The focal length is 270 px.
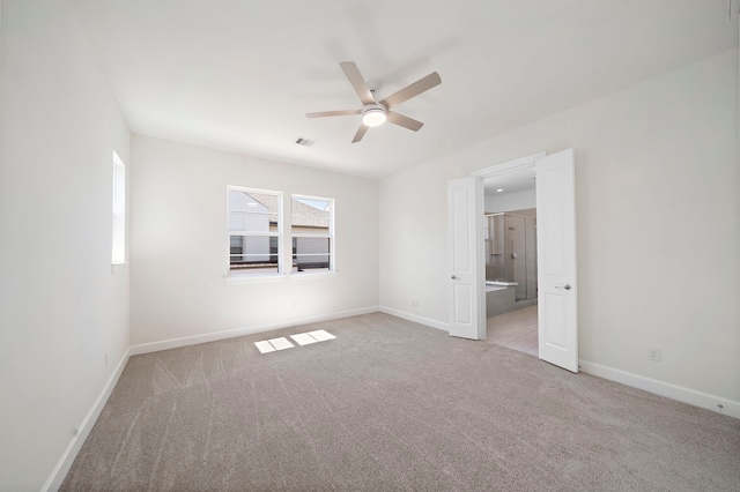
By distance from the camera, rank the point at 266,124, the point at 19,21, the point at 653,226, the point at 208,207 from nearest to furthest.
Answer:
the point at 19,21
the point at 653,226
the point at 266,124
the point at 208,207

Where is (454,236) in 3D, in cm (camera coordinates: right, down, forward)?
(129, -15, 411)

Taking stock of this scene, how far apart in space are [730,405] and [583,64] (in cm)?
295

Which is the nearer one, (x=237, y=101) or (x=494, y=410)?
(x=494, y=410)

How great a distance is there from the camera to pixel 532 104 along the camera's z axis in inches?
114

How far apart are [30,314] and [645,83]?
474 centimetres

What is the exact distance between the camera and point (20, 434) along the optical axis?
47.8 inches

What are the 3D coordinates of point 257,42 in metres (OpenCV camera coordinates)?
(-0.83, -1.51, 2.00)

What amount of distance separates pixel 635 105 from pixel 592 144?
0.43m

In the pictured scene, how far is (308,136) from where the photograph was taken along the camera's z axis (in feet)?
11.8

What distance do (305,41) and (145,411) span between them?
3.18 m

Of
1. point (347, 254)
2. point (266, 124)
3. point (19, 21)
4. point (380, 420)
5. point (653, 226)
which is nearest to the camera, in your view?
point (19, 21)

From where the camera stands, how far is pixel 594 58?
2207 millimetres

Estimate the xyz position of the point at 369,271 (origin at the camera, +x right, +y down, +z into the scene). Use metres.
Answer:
(-0.01, 0.54, 5.62)

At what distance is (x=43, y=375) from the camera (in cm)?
140

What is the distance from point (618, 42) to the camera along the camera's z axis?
2.05 meters

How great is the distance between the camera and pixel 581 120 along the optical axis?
2924 millimetres

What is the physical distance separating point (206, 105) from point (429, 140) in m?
2.72

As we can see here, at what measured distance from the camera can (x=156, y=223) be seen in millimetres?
3590

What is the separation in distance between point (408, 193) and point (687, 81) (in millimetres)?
3426

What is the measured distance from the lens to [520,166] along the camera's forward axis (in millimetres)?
3471

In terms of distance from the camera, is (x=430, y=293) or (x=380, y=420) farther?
(x=430, y=293)

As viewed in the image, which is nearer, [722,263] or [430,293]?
[722,263]
